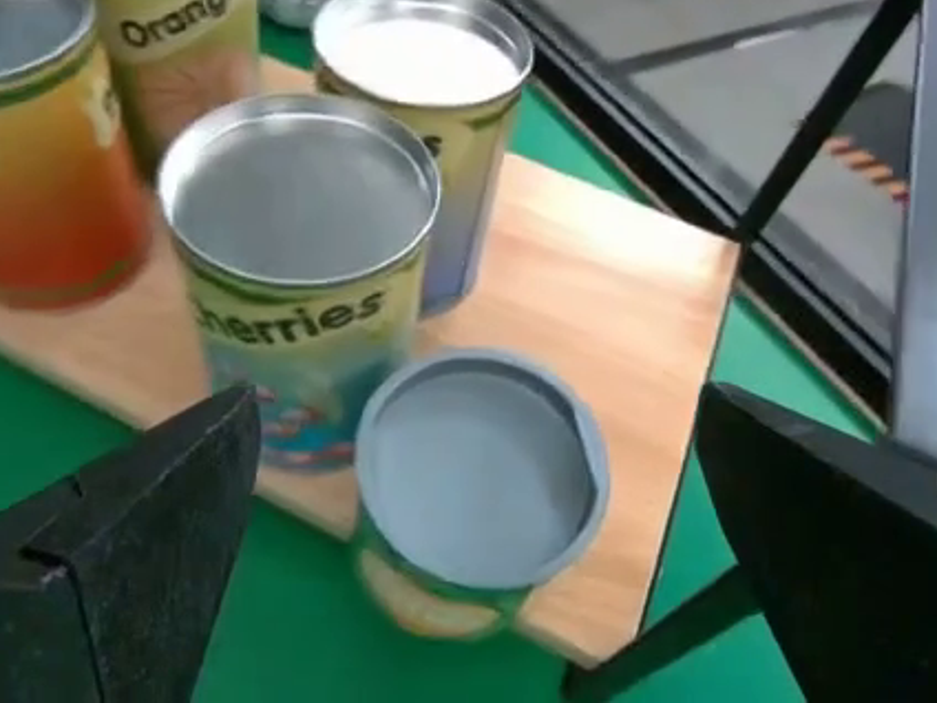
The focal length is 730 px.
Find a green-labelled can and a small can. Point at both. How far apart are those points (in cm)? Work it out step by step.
Green-labelled can: at (480, 460), depth ≈ 18.3 cm
Small can: at (420, 47), depth ≈ 21.4 cm
Offset in the image plane ≈ 11.7 cm
Depth offset = 21.4 - 18.3 = 3.1 cm
Straight-line distance = √(offset in the image plane² + depth offset²) = √(11.7² + 3.1²) = 12.1 cm
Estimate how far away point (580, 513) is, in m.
0.177
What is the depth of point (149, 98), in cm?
26.5
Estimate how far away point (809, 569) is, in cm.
8.2
